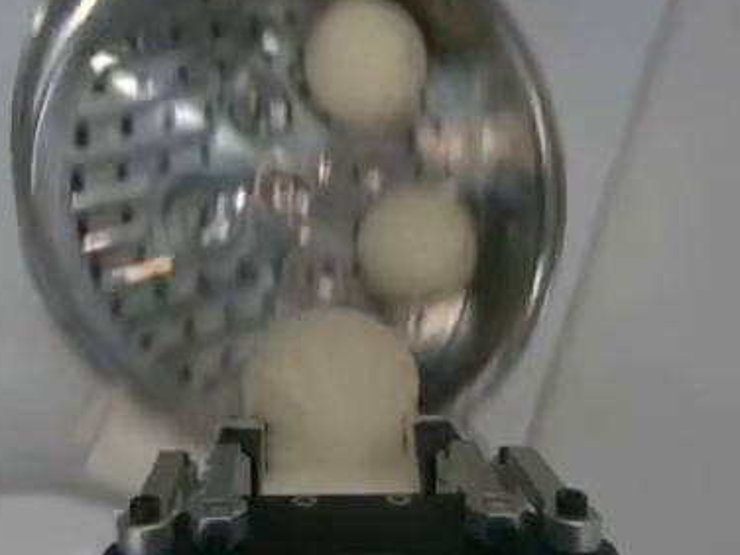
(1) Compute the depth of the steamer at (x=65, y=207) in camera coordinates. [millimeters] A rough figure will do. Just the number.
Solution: 329
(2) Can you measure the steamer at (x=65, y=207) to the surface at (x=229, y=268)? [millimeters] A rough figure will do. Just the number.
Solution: 95
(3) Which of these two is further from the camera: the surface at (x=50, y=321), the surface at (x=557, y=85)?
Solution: surface at (x=557, y=85)
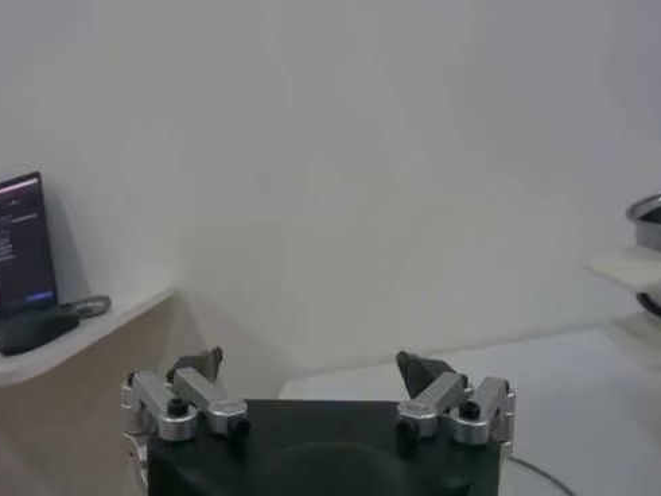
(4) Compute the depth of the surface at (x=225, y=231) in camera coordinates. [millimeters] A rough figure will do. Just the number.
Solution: 758
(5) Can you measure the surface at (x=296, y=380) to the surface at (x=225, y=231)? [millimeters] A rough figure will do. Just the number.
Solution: 286
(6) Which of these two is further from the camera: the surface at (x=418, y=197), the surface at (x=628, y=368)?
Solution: surface at (x=418, y=197)
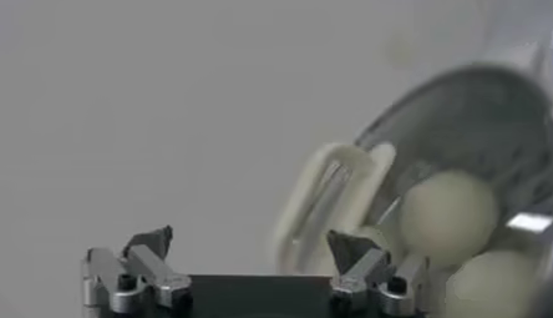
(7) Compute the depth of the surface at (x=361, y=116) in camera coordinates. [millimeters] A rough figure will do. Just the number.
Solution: 698
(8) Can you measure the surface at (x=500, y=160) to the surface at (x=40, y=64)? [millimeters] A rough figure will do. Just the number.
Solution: 603
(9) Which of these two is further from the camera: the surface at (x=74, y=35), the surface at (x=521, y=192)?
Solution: surface at (x=74, y=35)
